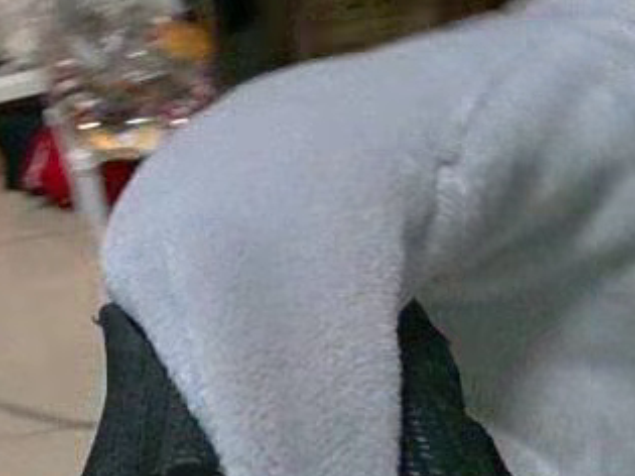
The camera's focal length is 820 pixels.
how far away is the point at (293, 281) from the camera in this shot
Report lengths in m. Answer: 0.067m
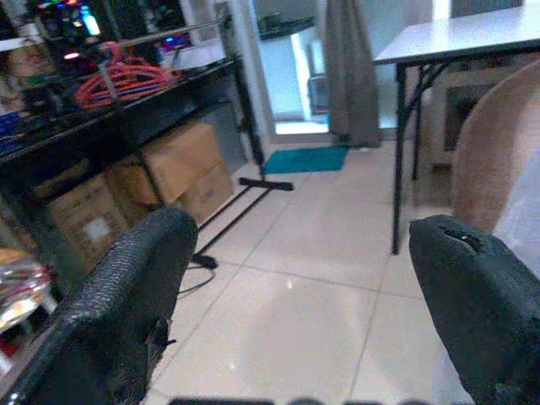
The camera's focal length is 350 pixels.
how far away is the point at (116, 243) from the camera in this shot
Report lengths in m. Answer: 0.077m
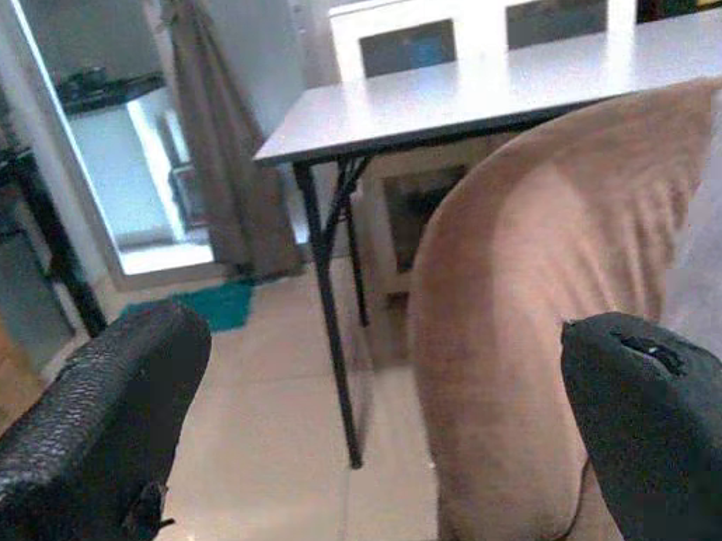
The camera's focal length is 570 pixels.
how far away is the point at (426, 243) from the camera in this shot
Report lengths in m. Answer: 0.641m
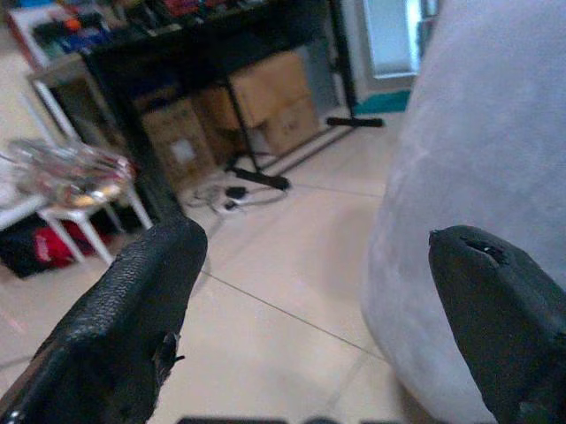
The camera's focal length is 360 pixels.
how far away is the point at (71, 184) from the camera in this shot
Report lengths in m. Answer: 1.126m
